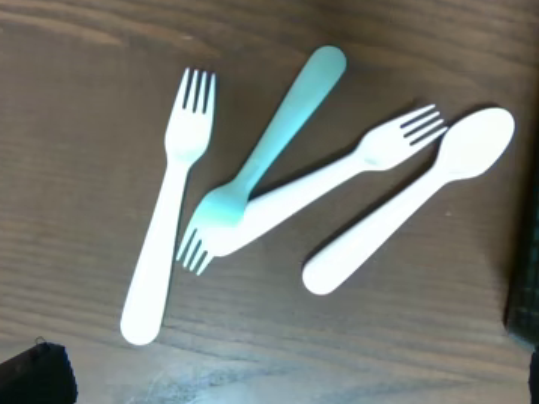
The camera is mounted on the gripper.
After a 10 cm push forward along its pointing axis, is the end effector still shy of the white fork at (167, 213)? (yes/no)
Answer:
yes
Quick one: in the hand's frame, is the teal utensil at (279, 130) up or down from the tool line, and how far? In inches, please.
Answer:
0.9 in down
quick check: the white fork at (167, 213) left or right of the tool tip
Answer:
left
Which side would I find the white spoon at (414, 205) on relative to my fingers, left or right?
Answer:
right
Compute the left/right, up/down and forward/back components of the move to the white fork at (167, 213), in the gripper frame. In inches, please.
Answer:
2.9 in left, 2.5 in down, 7.3 in forward
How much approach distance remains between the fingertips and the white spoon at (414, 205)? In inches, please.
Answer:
~7.6 in
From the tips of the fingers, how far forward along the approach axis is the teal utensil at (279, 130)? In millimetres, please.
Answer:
~214 mm
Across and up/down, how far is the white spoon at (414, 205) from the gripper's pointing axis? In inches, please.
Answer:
2.9 in right, 2.5 in down
